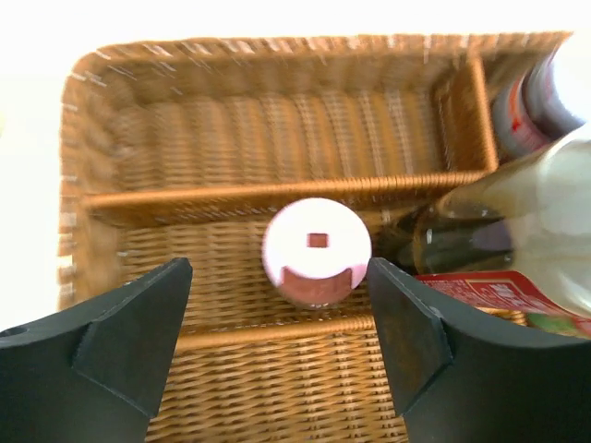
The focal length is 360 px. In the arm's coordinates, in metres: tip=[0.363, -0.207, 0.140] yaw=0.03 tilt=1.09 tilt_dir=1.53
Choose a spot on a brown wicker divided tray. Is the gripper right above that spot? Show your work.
Brown wicker divided tray: at (191, 137)
Spot straight below the gripper: (261, 281)
Error right in the picture ~ -0.055 m
Error up in the picture ~ 0.109 m
Picture right, in the arm's axes = (cos(yaw), sin(yaw)) = (cos(0.03), sin(0.03)) = (1.000, 0.030)
Picture up, in the arm's axes = (-sin(yaw), cos(yaw)) = (-0.030, 1.000)
Move = error right * picture right + error up * picture up = -0.055 * (1.000, 0.030) + 0.109 * (-0.030, 1.000) = (-0.058, 0.107) m
New position = tip + move = (0.363, -0.207) + (-0.058, 0.107) = (0.305, -0.100) m
Length of the move = sqrt((-0.058)**2 + 0.107**2) = 0.122 m
Lined up (within 0.02 m)? 0.122 >= 0.02, so no
